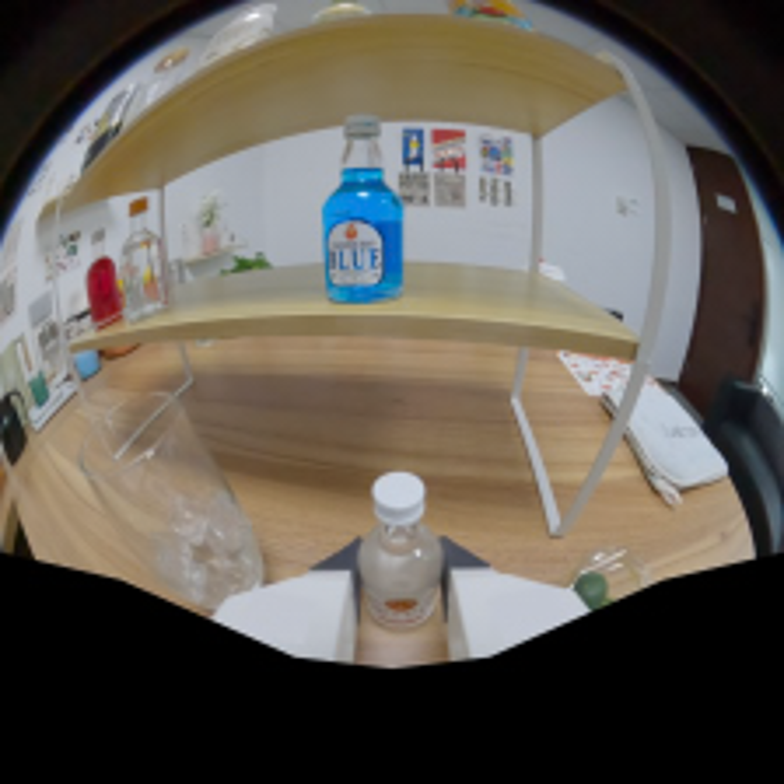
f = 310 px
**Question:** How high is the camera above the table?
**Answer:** about 19.5 cm

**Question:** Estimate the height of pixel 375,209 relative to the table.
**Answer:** about 20.4 cm

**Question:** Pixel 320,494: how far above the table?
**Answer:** about 0.0 cm

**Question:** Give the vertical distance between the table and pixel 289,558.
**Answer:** about 0.0 cm

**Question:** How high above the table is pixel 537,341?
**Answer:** about 15.2 cm

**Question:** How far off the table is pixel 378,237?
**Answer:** about 19.1 cm

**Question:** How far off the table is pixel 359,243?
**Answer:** about 18.8 cm

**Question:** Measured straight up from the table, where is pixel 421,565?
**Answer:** about 9.4 cm

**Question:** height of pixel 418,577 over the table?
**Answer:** about 9.1 cm

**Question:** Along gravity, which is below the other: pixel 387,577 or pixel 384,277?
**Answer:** pixel 387,577

